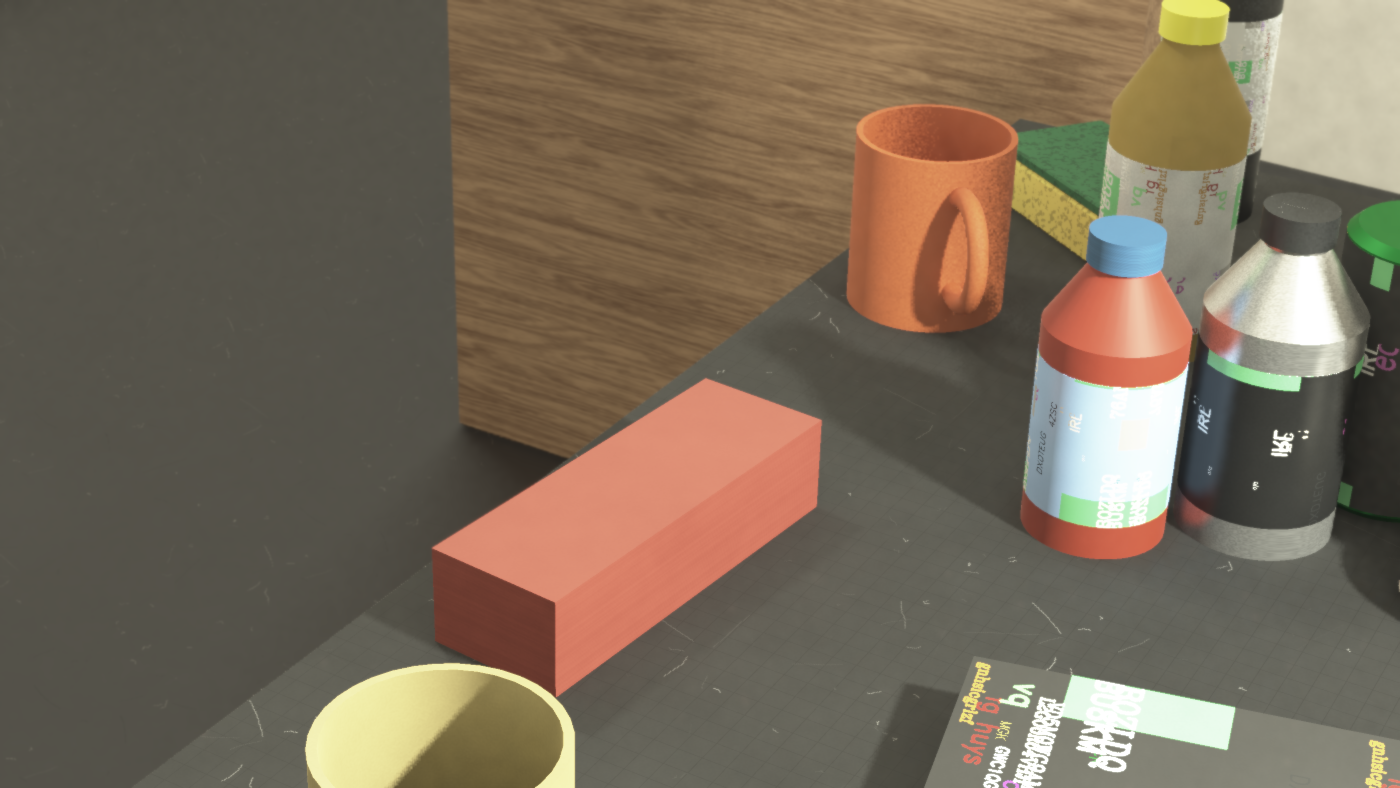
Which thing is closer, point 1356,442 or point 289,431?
point 1356,442

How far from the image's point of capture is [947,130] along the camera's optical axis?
3.700ft

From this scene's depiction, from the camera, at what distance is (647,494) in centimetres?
87.6

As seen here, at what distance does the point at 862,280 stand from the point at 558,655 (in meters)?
0.35

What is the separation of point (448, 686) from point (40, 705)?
1588 millimetres

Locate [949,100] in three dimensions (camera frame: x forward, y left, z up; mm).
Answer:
(2122, -233, 275)

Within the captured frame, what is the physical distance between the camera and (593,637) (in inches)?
32.93

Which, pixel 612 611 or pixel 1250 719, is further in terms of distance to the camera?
pixel 612 611

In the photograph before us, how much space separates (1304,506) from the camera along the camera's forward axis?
2.994 feet

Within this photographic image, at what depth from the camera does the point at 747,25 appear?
7.230 feet

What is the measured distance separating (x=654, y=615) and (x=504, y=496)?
162.8 cm

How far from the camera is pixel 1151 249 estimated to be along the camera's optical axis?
0.87 meters

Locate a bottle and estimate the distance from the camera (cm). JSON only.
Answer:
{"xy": [1182, 150], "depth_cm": 102.4}

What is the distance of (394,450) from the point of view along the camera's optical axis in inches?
101.08

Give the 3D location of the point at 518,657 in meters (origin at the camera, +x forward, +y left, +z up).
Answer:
(0.832, 0.067, -0.097)

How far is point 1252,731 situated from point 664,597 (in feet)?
0.74

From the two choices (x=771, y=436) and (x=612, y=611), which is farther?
(x=771, y=436)

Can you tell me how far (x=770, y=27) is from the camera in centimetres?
219.1
